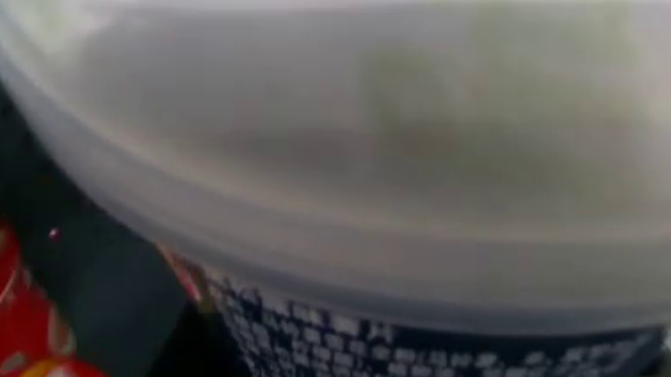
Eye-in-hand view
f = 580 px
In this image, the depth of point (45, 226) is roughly 0.412 m.
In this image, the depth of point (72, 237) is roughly 0.428 m.
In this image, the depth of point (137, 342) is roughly 0.394 m.
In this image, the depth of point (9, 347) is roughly 0.329 m.
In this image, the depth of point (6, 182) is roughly 0.378 m.
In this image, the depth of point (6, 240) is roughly 0.337 m.
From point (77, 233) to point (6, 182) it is 0.068 m.
